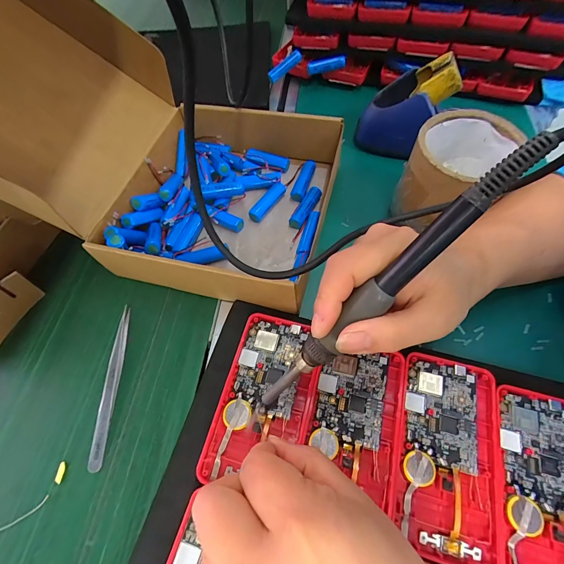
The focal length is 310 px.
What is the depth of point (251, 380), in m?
0.224
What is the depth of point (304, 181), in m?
0.337
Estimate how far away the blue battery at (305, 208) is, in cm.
32.5
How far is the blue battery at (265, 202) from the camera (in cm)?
33.1
